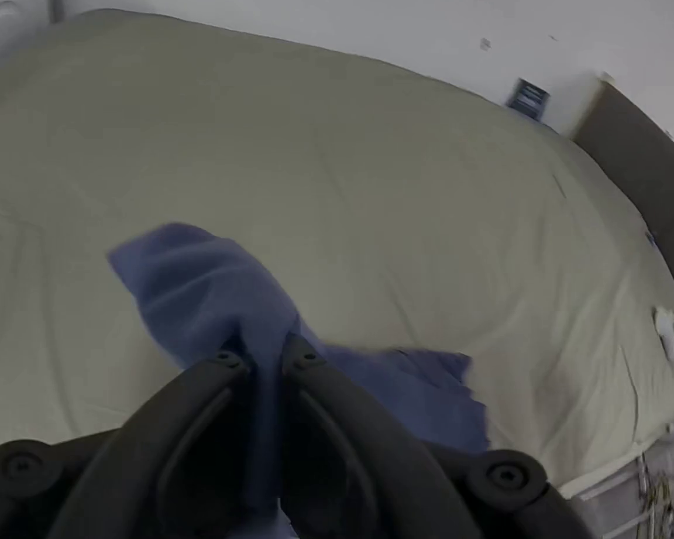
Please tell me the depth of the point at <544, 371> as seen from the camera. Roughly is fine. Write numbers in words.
Forty-one centimetres.

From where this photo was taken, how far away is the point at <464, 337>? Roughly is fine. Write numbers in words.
Thirty-nine centimetres.

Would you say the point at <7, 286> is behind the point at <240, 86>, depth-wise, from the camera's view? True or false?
False.

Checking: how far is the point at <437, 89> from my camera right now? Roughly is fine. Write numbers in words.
Ninety centimetres.

